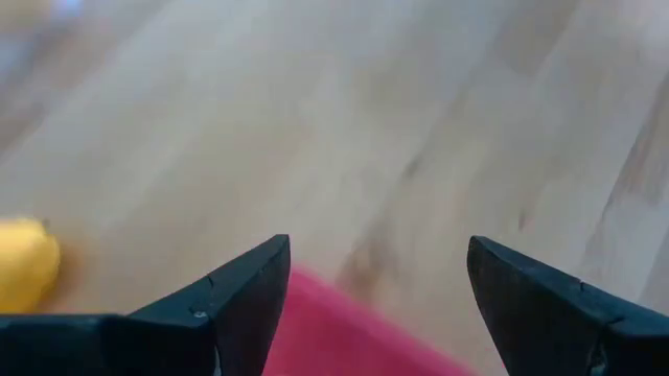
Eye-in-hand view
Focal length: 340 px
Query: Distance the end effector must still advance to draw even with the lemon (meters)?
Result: 0.072 m
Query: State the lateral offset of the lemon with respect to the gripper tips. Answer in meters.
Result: left 0.187 m
